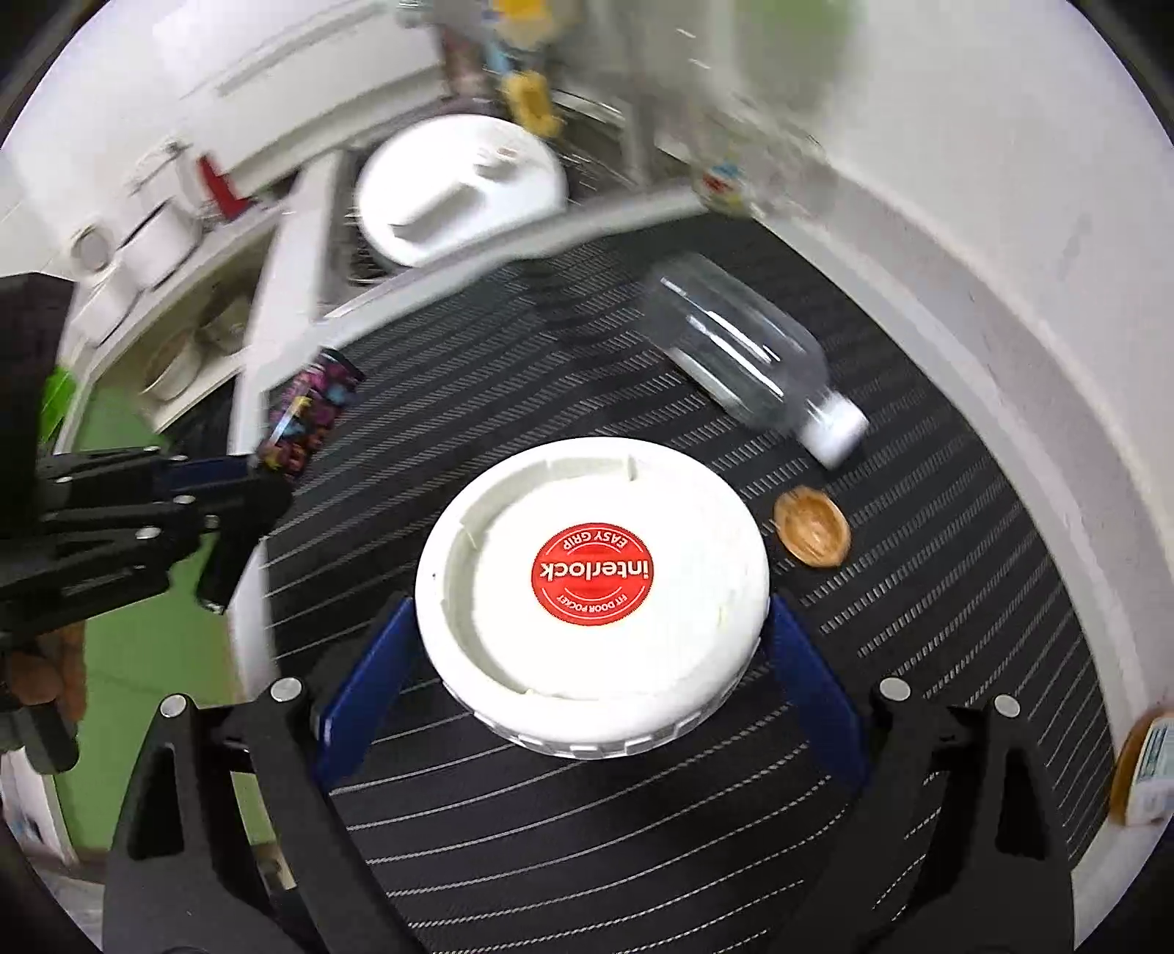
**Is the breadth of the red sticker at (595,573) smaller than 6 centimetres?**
yes

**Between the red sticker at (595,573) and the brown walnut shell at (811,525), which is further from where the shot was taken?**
the brown walnut shell

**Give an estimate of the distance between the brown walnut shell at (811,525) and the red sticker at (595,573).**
12.3 centimetres

